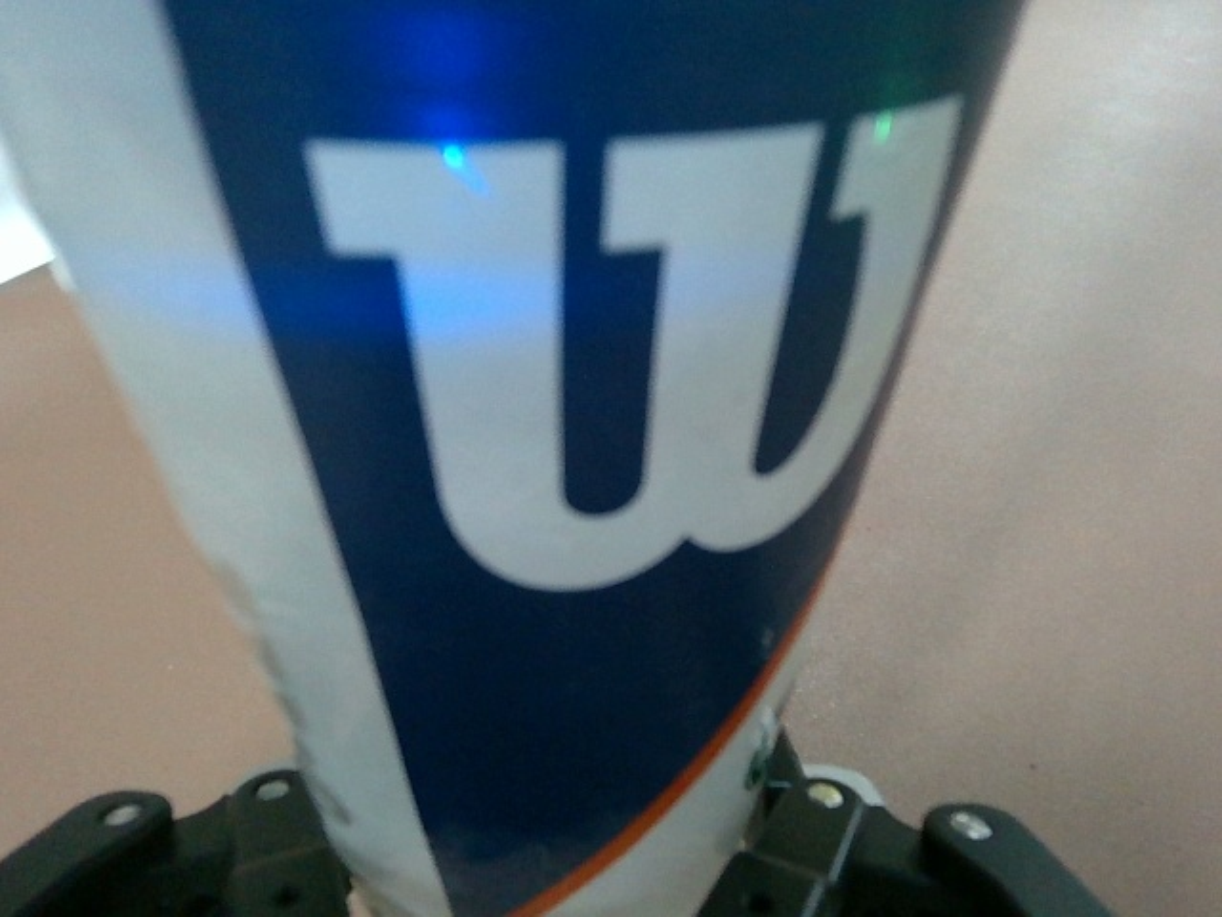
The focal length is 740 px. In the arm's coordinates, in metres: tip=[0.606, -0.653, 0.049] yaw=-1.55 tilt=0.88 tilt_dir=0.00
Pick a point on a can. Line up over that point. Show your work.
Can: pixel (499, 314)
Where the gripper would land: (577, 828)
Offset right in the picture: about 0.001 m
Offset up in the picture: about -0.024 m, ignoring height (the point only appears above the landing spot because of the viewpoint)
Picture right, in the arm's axes = (cos(yaw), sin(yaw)) = (cos(-1.55), sin(-1.55)) = (0.021, -1.000)
Picture up, in the arm's axes = (-sin(yaw), cos(yaw)) = (1.000, 0.021)
Move = offset right * picture right + offset up * picture up = 0.001 * (0.021, -1.000) + (-0.024) * (1.000, 0.021) = (-0.024, -0.002) m
Target = tip + move = (0.606, -0.653) + (-0.024, -0.002) = (0.582, -0.655) m
Distance to move = sqrt((-0.024)^2 + (-0.002)^2) = 0.024 m
Lined up to begin with (within 0.02 m)? 0.024 >= 0.02, so no
